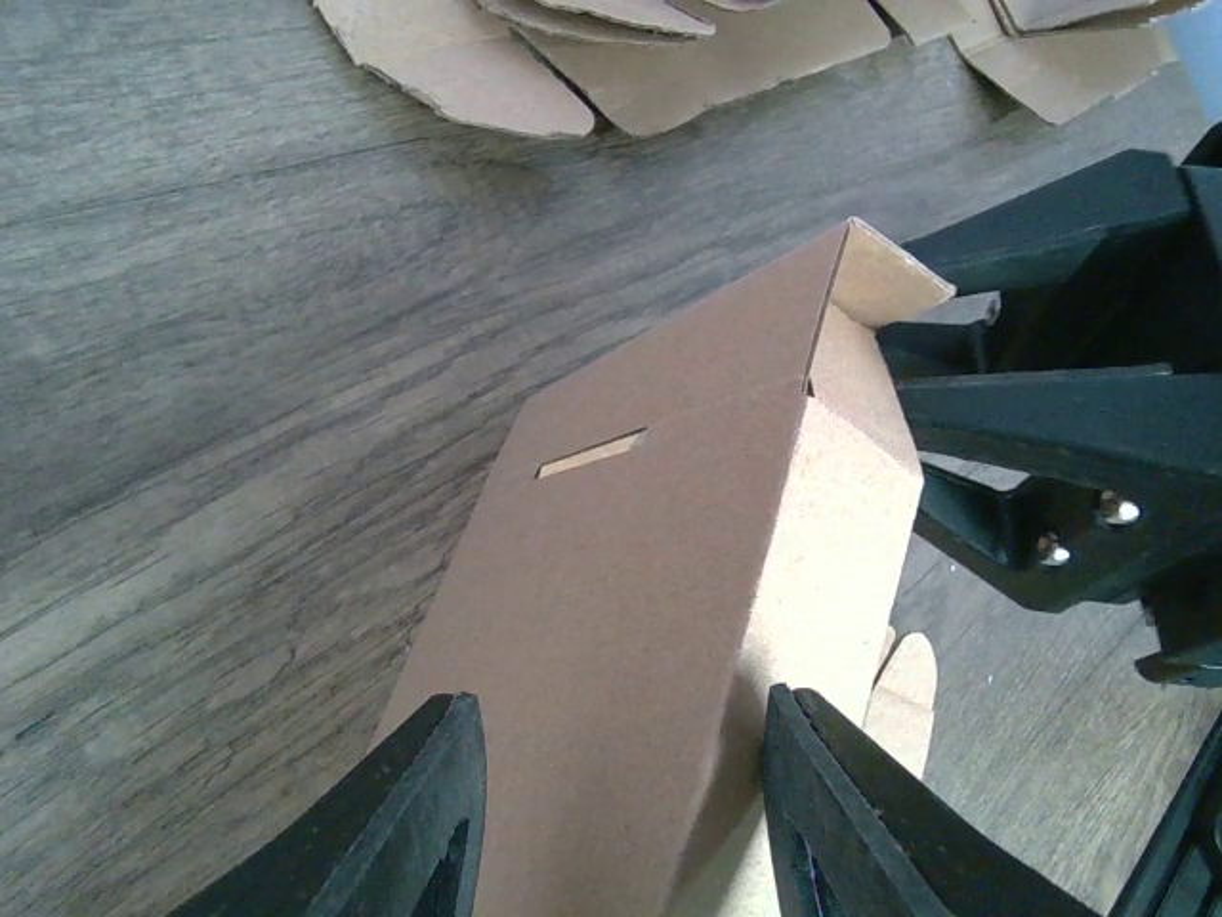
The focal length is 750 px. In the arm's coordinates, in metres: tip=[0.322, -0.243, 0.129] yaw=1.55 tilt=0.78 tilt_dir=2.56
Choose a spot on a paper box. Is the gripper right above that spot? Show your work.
Paper box: at (684, 539)
Spot straight below the gripper: (557, 719)
Gap right in the image ≈ 0.015 m
Gap up in the image ≈ 0.027 m
Image right, in the arm's axes = (cos(yaw), sin(yaw)) = (cos(1.55), sin(1.55)) = (0.021, 1.000)
Image up, in the arm's axes = (-sin(yaw), cos(yaw)) = (-1.000, 0.021)
Move = gap right * image right + gap up * image up = 0.015 * (0.021, 1.000) + 0.027 * (-1.000, 0.021) = (-0.027, 0.016) m
Target = tip + move = (0.322, -0.243) + (-0.027, 0.016) = (0.295, -0.227) m
Length of the move = sqrt((-0.027)^2 + 0.016^2) = 0.031 m
Lined up (within 0.02 m)? 0.031 >= 0.02, so no
